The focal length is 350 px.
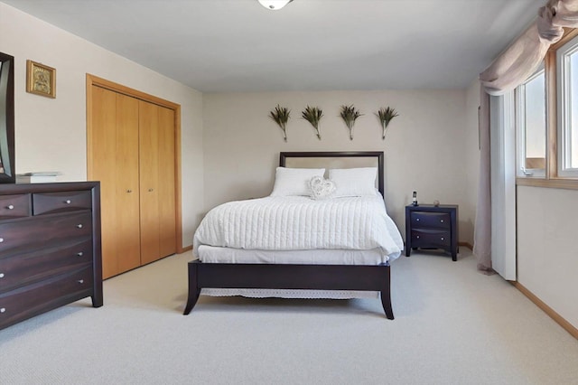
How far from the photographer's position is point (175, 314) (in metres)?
2.66

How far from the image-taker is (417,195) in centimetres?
508

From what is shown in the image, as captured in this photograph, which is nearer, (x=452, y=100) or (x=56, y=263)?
(x=56, y=263)

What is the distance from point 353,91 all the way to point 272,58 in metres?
1.76

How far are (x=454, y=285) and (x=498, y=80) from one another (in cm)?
187

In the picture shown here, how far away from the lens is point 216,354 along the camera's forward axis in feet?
6.71

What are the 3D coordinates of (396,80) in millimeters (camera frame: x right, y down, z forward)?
(1389, -1448, 4566)

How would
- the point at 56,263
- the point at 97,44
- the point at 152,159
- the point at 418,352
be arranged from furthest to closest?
the point at 152,159 → the point at 97,44 → the point at 56,263 → the point at 418,352

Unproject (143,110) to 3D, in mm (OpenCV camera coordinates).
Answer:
(-1702, -954, 4105)

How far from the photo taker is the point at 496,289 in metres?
3.13

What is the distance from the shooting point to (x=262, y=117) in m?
5.28

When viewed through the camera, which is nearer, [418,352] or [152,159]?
[418,352]

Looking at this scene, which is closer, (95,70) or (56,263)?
(56,263)

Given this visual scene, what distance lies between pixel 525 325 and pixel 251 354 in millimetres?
1840

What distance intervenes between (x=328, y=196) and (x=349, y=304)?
1431 mm

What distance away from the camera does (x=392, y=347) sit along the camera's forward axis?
2.10m

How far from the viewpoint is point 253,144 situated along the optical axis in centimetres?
531

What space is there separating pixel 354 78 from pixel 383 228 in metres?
2.51

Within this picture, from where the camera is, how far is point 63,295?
2557 mm

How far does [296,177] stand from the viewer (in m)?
4.57

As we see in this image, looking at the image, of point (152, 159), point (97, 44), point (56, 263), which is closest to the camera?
point (56, 263)

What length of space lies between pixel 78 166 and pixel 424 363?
10.5 ft

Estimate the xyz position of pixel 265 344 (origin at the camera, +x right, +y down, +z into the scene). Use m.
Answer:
(-0.15, 0.93, 2.16)
